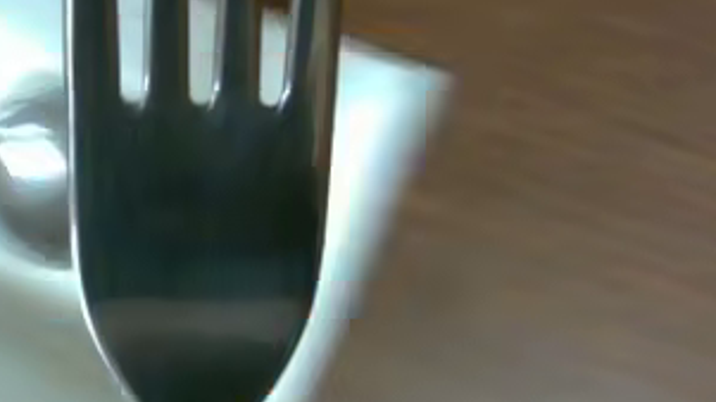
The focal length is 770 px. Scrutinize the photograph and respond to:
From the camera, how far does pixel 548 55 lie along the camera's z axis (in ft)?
0.587

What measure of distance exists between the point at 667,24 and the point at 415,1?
0.050 meters

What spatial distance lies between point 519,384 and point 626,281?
32mm

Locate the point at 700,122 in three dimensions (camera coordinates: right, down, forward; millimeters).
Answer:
(68, -15, 179)

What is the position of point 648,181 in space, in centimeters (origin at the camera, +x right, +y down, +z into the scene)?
(6.0, -0.3, 18.1)

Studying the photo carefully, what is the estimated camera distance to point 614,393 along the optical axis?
0.188 m

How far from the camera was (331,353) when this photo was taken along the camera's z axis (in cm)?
19.1

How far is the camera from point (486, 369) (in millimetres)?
189

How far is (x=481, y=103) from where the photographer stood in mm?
181

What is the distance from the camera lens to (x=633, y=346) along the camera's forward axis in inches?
7.32

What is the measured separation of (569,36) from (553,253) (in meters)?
0.046

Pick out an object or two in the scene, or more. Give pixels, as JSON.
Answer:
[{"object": "fork", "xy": [196, 220]}]

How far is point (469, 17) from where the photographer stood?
0.179 m

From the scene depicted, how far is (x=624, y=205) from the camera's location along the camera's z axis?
7.17 inches

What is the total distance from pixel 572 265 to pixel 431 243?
3.0 cm
